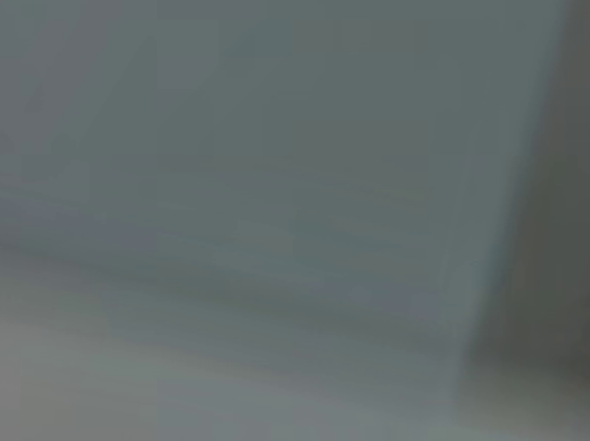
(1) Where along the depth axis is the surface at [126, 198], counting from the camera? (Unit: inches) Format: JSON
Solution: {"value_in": 33.3}
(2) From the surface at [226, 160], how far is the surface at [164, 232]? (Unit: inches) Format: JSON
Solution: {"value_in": 2.6}
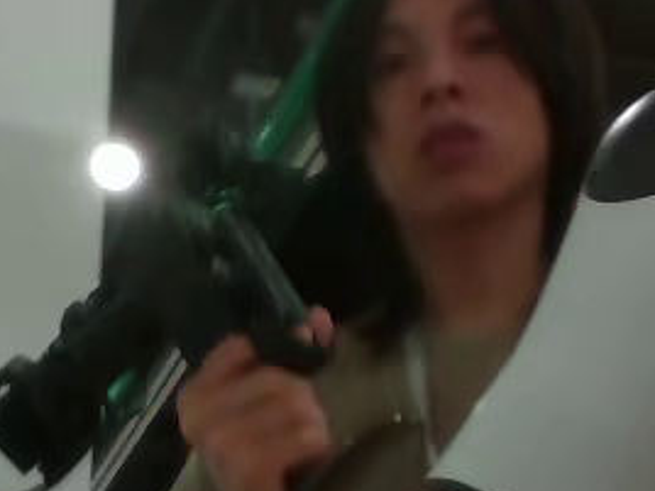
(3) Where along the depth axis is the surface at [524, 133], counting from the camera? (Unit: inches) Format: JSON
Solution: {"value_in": 41.1}
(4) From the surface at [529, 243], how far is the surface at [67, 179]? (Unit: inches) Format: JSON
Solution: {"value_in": 46.2}
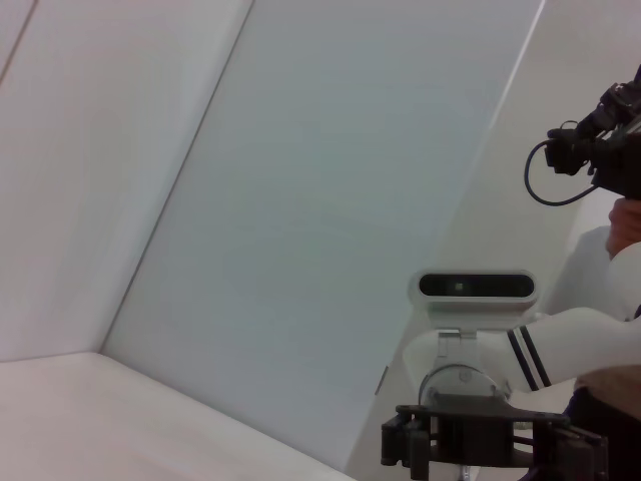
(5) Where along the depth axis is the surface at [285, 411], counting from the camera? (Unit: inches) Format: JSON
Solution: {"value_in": 32.5}
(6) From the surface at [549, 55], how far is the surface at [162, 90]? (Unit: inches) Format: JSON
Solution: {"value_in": 60.5}
